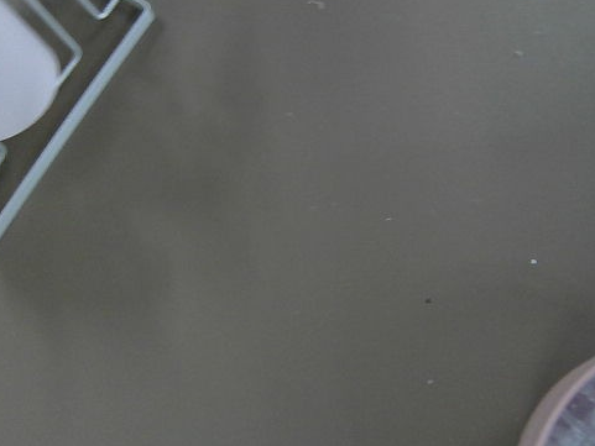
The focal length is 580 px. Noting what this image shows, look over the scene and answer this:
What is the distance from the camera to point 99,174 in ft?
1.39

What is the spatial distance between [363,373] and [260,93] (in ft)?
0.71

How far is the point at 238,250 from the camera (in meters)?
0.41

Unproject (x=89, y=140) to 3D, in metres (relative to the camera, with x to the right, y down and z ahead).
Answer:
(-0.152, -0.061, 0.426)

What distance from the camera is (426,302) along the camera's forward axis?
1.324 feet

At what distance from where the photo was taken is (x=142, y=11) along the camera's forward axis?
1.447 ft

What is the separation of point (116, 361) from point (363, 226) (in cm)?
19.3

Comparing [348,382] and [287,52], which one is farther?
[287,52]

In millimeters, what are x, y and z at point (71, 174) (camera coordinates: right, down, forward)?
(-163, -35, 422)

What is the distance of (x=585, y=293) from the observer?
40.3cm

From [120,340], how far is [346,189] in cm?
18.9

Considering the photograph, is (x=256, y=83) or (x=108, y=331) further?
(x=256, y=83)

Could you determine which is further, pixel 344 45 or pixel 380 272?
pixel 344 45

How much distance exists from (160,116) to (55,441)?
234 millimetres

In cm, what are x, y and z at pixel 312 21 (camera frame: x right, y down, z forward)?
(1.1, -15.6, 44.0)

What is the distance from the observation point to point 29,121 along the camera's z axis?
0.34 metres

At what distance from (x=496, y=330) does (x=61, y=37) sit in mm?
386

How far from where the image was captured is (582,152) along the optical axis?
1.378 ft

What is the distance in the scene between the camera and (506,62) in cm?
43.2

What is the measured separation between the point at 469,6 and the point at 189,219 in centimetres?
27.0

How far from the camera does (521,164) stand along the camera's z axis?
0.42 metres
